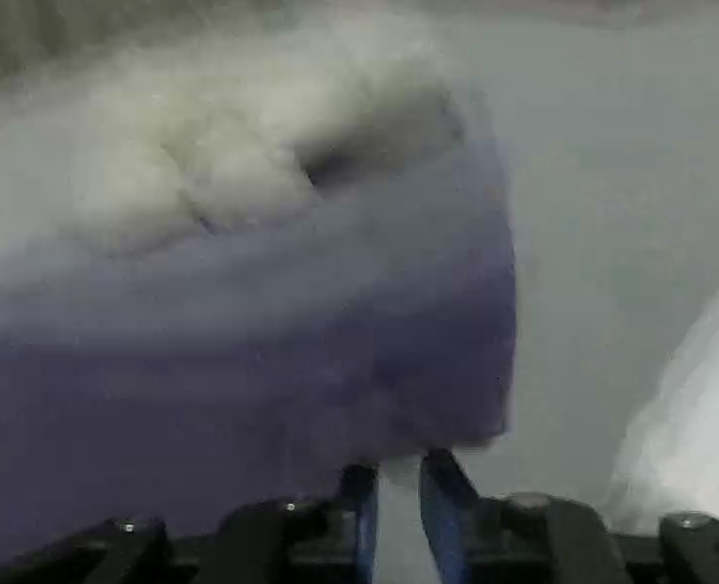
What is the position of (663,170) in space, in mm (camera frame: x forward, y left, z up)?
(429, -189, 77)

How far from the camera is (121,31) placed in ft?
7.01

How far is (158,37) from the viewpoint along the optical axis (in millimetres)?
2201

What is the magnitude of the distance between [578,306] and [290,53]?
0.29 meters

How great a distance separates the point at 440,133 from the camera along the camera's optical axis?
51.3cm

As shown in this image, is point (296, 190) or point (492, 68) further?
point (492, 68)

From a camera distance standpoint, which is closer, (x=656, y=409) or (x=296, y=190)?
(x=656, y=409)

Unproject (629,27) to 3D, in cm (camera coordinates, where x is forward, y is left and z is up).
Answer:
(75.0, -30.0, 29.9)

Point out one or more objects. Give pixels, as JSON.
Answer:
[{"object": "purple cloth", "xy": [153, 369]}]

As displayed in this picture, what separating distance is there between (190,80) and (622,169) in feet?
1.04

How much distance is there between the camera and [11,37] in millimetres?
1976

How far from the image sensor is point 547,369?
0.30 metres

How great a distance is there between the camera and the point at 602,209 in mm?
402

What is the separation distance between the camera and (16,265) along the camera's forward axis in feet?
1.77

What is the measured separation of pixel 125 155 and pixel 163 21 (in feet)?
6.25

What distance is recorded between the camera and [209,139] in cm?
50.4

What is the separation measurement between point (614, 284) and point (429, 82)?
0.718 ft

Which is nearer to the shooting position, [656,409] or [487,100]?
[656,409]
